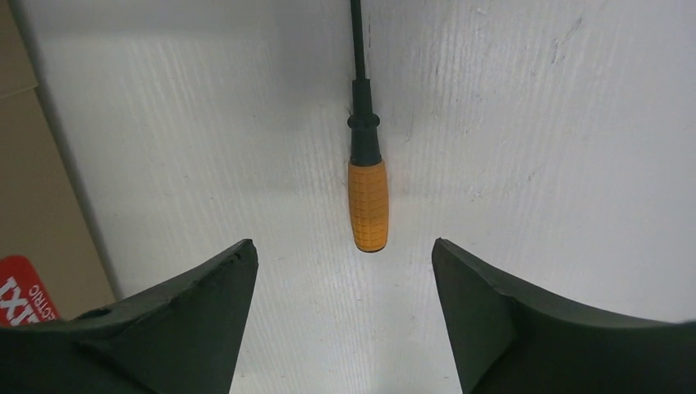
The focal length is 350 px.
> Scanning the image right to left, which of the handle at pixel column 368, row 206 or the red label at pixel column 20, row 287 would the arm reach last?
the red label
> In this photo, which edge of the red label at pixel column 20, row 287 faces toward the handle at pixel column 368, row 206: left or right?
right
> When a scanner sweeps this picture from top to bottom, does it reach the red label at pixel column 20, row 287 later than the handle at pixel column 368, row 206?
yes
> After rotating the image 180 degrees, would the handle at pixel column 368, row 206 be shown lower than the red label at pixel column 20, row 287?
yes
